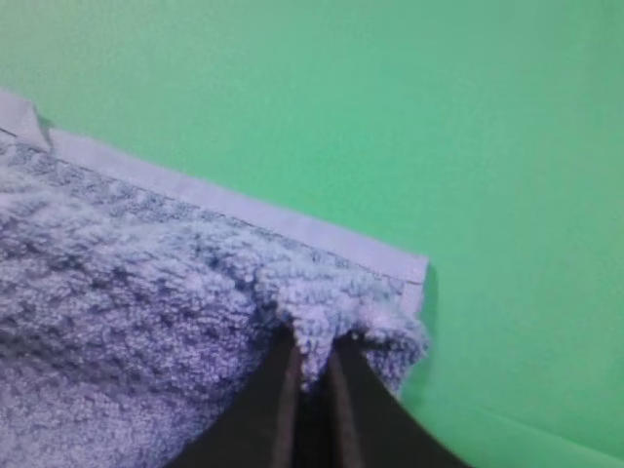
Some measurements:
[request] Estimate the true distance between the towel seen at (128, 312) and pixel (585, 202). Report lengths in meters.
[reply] Roughly 0.187 meters.
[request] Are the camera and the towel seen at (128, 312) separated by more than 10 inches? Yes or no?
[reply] No
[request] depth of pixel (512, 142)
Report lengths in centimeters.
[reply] Looks like 21.3 centimeters.
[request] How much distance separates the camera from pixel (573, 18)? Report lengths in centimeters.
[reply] I'd estimate 23.1 centimeters.
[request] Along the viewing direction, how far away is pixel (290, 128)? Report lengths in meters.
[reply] Its depth is about 0.208 meters.
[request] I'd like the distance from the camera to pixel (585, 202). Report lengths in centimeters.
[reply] It's about 20.9 centimeters away.
